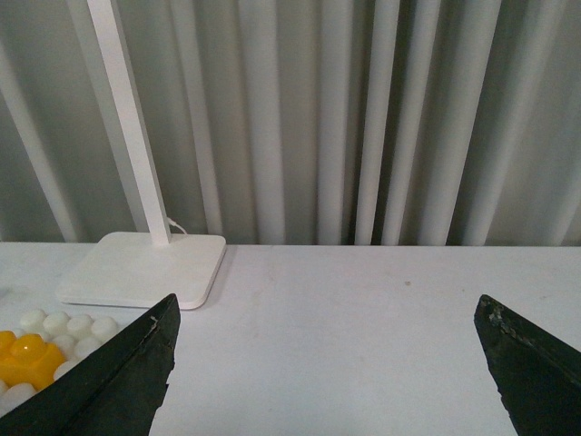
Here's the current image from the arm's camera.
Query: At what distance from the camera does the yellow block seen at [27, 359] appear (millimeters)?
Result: Looks like 345 millimeters.
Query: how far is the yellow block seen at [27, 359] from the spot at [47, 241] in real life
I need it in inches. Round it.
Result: My estimate is 16 inches.
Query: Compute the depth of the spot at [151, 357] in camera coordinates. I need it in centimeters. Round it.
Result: That's 8 centimeters.
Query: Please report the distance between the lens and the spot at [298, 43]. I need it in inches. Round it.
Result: It's about 20 inches away.
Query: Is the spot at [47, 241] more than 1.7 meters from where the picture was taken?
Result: no
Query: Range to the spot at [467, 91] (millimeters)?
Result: Approximately 477 millimeters.
